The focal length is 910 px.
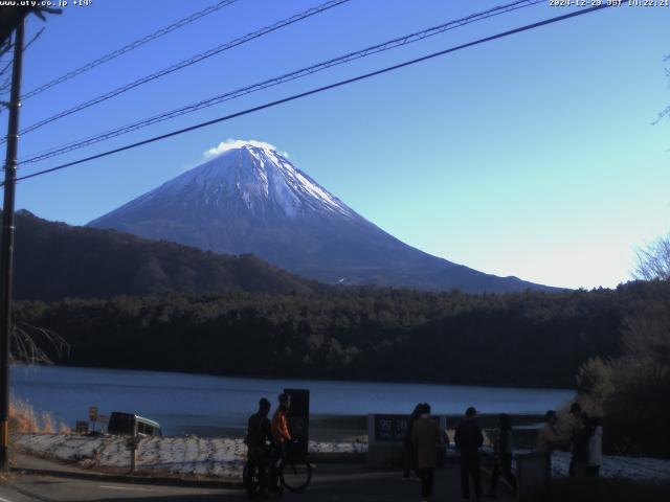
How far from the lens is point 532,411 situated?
5422cm

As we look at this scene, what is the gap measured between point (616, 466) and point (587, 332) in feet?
181

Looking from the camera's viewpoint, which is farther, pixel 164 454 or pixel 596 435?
pixel 164 454

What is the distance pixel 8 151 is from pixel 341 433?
71.0ft

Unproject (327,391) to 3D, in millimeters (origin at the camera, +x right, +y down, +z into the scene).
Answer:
(-569, 10209, 65812)

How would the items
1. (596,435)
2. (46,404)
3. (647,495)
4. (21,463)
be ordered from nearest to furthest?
1. (647,495)
2. (596,435)
3. (21,463)
4. (46,404)

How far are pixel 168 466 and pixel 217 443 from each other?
4.89 meters

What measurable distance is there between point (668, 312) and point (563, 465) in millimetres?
12025

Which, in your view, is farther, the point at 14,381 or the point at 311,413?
the point at 14,381

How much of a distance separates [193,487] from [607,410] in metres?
16.9

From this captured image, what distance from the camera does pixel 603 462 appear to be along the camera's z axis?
18.4m

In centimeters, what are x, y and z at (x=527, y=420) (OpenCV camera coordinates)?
(987, 874, 4666)

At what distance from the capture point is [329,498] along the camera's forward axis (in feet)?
44.6

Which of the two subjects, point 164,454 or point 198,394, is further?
point 198,394

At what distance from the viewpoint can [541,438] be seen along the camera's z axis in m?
13.7

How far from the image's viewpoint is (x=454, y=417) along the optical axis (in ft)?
145

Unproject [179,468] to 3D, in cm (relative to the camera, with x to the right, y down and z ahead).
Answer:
(-287, 400, 1673)

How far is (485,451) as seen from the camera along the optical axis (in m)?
18.9

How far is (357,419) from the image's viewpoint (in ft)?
143

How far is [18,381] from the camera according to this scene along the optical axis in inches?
2420

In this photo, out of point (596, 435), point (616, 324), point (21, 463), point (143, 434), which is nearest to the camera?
point (596, 435)

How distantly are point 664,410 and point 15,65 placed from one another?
19603 millimetres

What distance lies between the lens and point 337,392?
6500cm
